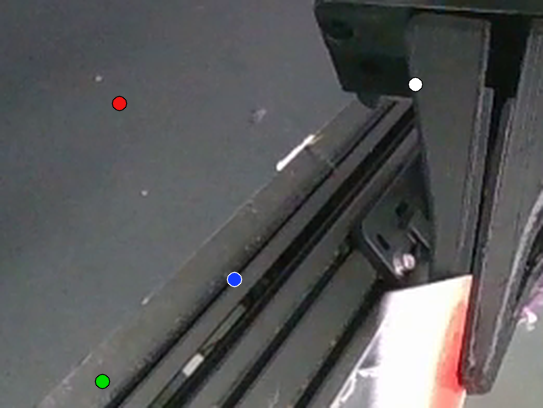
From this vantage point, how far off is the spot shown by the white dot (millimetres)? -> ~178 mm
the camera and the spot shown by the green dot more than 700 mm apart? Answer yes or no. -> no
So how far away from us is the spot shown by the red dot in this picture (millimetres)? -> ~407 mm
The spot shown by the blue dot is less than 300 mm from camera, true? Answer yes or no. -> no
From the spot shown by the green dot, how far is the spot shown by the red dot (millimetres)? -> ~135 mm
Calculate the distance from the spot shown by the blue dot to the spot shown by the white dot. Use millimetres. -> ~245 mm
